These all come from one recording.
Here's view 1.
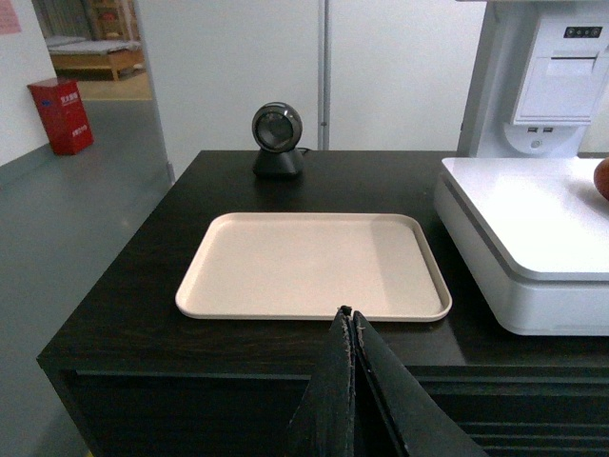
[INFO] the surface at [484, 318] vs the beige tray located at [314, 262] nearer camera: surface at [484, 318]
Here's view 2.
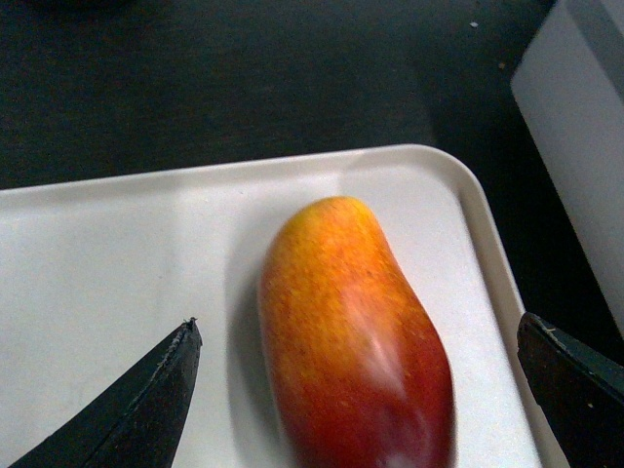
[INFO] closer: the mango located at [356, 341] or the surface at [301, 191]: mango located at [356, 341]
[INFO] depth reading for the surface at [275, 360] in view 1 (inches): 14.4
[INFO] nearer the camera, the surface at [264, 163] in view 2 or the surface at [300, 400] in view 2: surface at [300, 400] in view 2
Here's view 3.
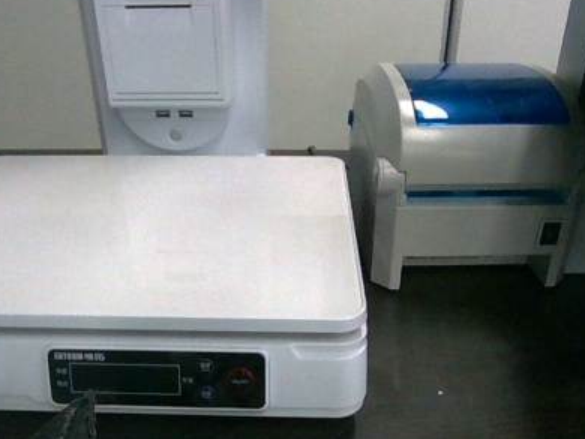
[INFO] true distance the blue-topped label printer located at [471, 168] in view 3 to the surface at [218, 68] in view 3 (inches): 10.5
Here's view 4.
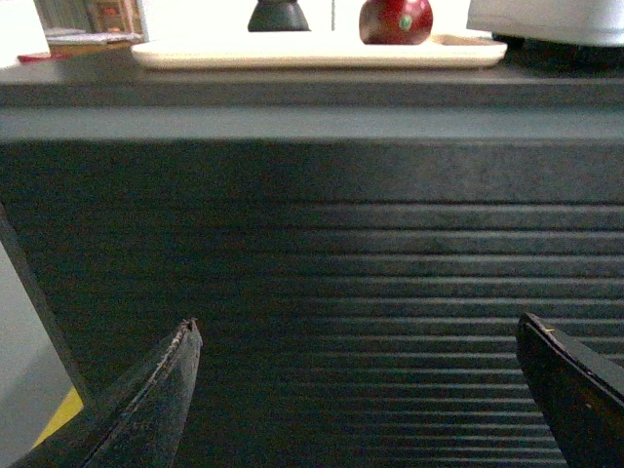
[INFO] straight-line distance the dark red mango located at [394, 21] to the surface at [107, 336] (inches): 16.1
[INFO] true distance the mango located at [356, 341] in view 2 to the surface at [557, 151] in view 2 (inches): 5.4
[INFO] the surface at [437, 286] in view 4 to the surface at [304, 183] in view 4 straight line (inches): 5.5
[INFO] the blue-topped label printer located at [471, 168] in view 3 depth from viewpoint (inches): 19.6
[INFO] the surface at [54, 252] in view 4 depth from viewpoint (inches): 12.5
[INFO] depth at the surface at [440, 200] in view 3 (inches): 20.1
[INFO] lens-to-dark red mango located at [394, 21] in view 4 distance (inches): 15.1
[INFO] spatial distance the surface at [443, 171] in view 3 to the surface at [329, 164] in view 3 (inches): 4.9
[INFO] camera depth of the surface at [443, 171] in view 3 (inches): 19.5
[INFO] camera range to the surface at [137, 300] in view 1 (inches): 17.3
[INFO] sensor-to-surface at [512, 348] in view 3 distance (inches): 18.4
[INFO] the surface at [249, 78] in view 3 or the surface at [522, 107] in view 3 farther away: surface at [249, 78] in view 3
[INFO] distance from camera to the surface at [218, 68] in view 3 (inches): 23.9
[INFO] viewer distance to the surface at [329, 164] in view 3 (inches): 22.9
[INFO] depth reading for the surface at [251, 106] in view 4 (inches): 10.6
